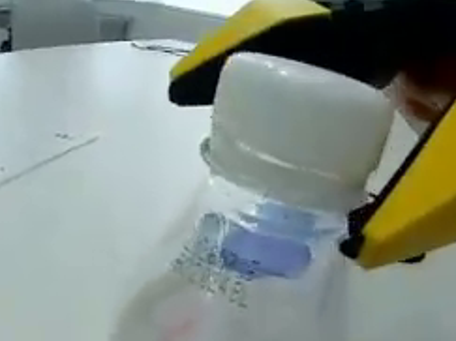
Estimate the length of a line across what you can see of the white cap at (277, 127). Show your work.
Physical span: about 3.0 cm
Edges: (212, 108), (379, 158)
Span in pixels = sqrt((379 - 212)^2 + (158 - 108)^2) = 174 px
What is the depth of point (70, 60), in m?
0.978
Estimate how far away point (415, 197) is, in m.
0.063
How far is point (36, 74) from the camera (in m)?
0.771
